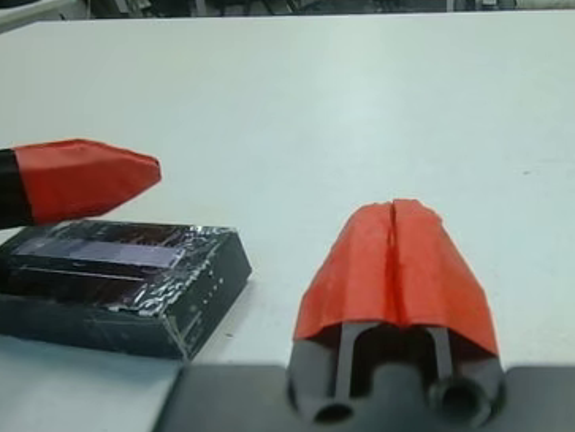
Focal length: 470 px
How much distance separates the camera from the box at x=106, y=309, in centimetres? Digits only. If it isn't there, say "absent". 19.1
